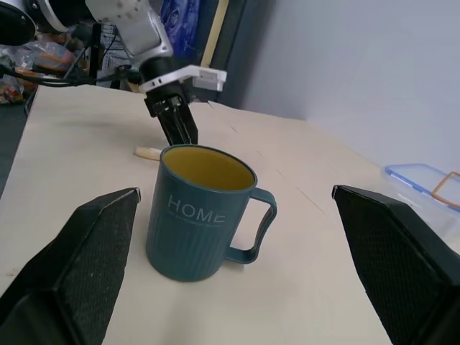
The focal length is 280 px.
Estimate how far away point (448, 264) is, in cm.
5.8
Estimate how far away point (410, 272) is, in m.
0.063
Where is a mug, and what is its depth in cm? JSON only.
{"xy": [194, 231], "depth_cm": 20.1}
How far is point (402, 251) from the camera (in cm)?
6.6
